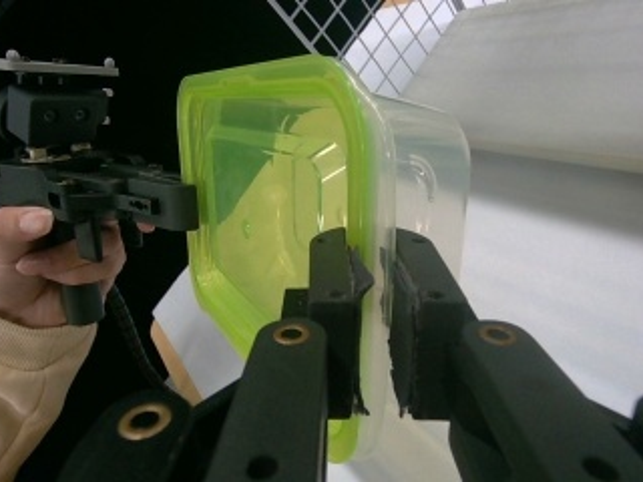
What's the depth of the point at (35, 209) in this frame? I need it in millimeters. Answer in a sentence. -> The z-distance from the camera to the point at (35, 209) is 233 mm.
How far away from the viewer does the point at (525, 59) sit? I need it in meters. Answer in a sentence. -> The point at (525, 59) appears at a camera distance of 0.332 m.
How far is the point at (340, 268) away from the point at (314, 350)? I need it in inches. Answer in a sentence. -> Between the point at (340, 268) and the point at (314, 350), the distance is 1.0 in.
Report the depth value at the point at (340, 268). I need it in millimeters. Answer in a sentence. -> The point at (340, 268) lies at roughly 89 mm from the camera.
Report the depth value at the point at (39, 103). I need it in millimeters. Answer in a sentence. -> The estimated depth of the point at (39, 103) from the camera is 249 mm.
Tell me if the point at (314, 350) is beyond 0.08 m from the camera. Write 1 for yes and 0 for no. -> 0
